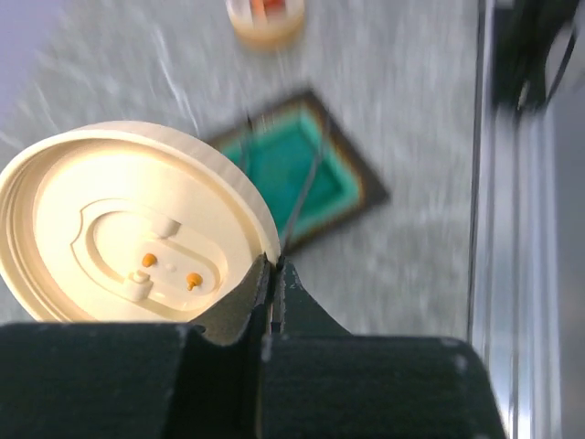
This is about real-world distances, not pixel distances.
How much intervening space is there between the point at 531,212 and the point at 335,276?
0.249 m

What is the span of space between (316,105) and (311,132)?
4.3 cm

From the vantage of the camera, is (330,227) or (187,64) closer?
(330,227)

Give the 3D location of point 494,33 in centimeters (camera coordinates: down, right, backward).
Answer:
(-27.0, 29.2, -50.7)

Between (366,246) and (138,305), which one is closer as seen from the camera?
(138,305)

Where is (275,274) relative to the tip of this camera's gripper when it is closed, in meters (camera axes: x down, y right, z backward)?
(0.001, 0.000, 0.025)

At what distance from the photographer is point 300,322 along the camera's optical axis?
82 millimetres

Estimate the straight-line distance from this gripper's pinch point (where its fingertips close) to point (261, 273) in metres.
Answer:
0.028

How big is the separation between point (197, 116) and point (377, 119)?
0.833 feet

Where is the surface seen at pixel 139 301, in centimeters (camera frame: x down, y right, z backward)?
(3.6, -6.9, -16.2)

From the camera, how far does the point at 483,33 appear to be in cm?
51.5

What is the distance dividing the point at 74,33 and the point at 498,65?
26.01 inches

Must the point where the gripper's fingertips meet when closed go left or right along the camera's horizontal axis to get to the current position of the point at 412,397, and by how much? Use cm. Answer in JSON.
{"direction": "right", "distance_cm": 1.6}

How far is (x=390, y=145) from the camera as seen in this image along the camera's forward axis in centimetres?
47.1

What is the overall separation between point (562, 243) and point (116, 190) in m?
0.471

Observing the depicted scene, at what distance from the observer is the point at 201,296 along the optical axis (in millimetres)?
159

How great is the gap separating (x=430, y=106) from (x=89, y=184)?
463 millimetres

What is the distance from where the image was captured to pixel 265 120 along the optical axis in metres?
0.488

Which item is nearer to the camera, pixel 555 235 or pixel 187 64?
pixel 555 235

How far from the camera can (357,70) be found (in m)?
0.515

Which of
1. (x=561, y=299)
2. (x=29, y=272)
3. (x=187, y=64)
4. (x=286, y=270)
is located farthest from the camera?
(x=187, y=64)

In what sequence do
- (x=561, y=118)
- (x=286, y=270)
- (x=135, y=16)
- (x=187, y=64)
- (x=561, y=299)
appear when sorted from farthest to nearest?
(x=135, y=16) → (x=187, y=64) → (x=561, y=118) → (x=561, y=299) → (x=286, y=270)

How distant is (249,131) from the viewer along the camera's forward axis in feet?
1.583

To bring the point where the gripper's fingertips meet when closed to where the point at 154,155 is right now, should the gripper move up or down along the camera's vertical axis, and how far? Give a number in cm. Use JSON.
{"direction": "up", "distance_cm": 4.2}

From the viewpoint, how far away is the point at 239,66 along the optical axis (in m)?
0.536

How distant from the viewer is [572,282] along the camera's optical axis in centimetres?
39.6

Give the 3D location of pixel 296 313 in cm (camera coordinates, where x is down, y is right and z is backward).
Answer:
(2.2, 0.1, -8.7)
